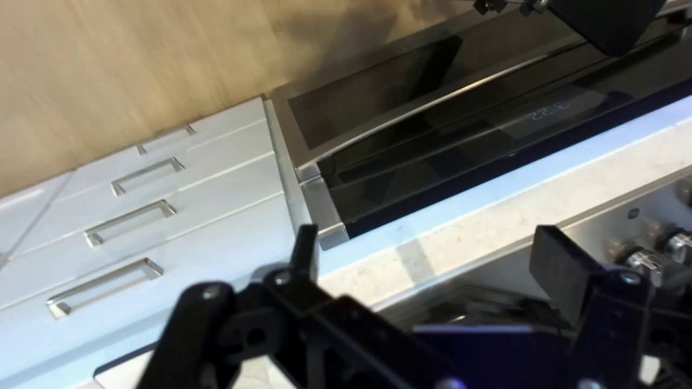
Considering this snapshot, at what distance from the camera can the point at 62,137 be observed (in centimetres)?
119.3

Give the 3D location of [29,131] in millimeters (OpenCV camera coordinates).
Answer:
(-939, -187, 1167)

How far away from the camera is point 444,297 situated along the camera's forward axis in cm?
49.2

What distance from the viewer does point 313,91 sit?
1026 mm

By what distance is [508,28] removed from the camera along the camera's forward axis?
92.5 cm

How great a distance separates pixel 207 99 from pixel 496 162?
971 mm

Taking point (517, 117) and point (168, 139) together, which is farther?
point (168, 139)

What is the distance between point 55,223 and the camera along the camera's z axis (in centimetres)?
87.5

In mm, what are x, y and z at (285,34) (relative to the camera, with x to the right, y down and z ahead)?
(-191, -486, 1195)

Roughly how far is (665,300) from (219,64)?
4.118 feet

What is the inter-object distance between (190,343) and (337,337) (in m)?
0.03

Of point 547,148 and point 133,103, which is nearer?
point 547,148

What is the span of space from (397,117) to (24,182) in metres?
1.24

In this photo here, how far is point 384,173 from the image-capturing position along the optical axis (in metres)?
0.61

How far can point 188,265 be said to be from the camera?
1.889 feet

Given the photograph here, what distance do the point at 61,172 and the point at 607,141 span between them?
56.19 inches

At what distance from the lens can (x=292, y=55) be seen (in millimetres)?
1228

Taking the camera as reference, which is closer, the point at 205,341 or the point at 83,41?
the point at 205,341

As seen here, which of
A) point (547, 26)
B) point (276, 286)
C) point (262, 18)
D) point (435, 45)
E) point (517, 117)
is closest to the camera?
point (276, 286)

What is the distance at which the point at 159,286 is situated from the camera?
55.2cm

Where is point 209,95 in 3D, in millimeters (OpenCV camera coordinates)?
(-432, -308, 1227)

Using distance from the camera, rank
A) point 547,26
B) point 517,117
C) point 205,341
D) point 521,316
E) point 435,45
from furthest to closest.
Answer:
point 435,45, point 547,26, point 517,117, point 521,316, point 205,341

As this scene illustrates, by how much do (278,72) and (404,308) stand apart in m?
0.97
